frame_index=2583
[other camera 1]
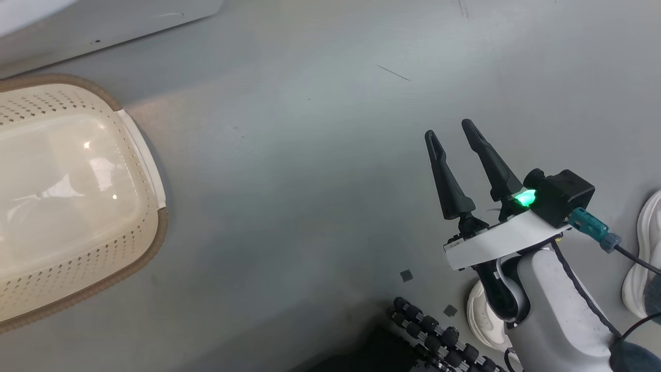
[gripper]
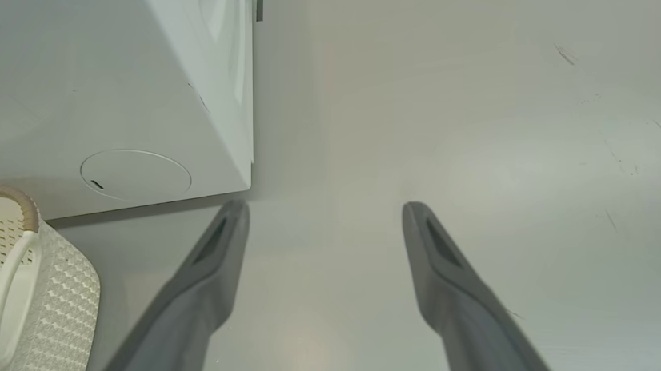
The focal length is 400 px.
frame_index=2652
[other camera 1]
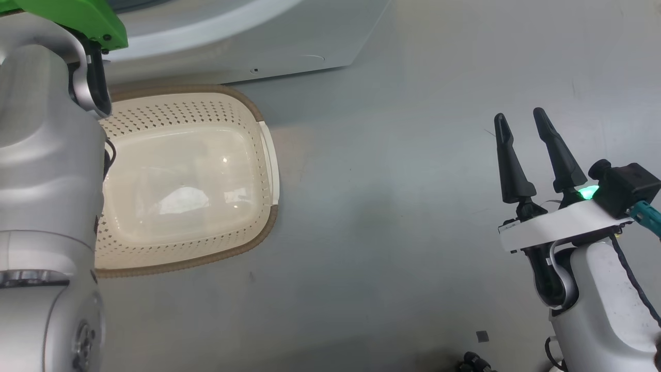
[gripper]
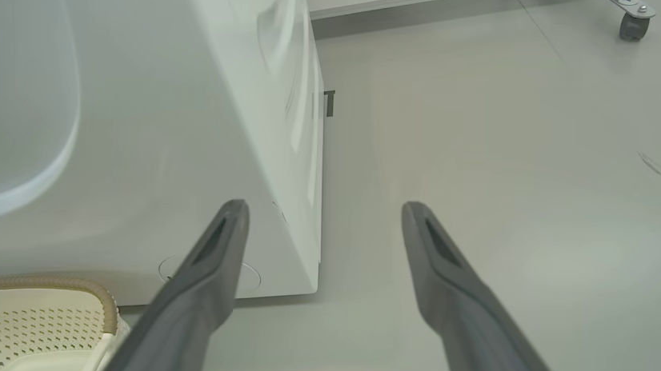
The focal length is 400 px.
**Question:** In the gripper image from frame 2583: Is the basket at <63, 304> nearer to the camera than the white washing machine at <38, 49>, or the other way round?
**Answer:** white washing machine

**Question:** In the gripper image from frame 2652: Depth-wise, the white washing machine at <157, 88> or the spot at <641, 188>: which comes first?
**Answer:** white washing machine at <157, 88>

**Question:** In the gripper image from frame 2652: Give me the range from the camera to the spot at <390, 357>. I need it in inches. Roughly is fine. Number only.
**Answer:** 18

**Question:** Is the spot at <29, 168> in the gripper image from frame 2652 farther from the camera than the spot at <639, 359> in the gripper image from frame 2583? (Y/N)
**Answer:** N

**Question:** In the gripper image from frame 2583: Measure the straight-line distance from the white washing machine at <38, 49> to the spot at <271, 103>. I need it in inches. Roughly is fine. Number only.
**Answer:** 14

